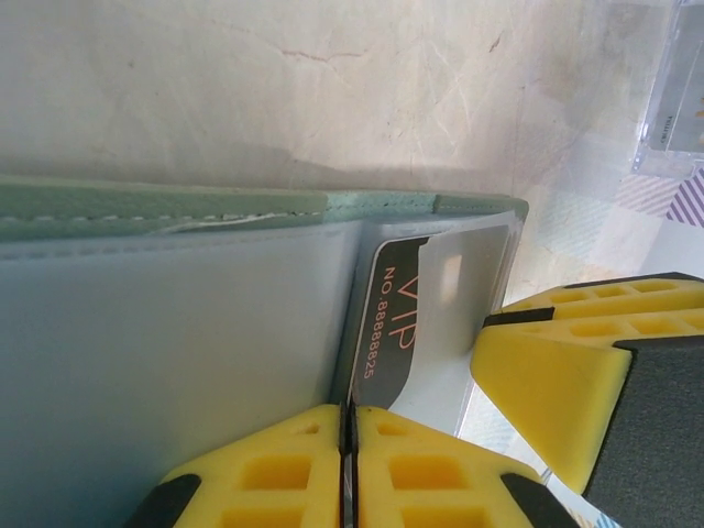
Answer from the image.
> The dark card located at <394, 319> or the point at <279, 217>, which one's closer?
the point at <279, 217>
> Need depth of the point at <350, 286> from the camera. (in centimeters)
roughly 8.8 cm
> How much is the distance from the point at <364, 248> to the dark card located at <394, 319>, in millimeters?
roughly 21 mm
